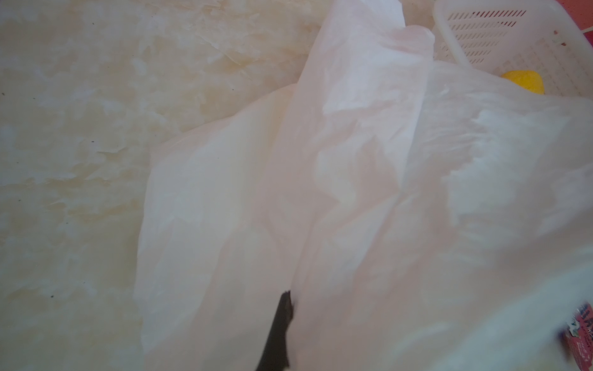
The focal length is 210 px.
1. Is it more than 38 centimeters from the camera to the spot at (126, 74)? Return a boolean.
false
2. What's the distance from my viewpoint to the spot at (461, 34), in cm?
Around 32.7 centimeters.
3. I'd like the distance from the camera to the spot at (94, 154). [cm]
22.0 centimeters from the camera.
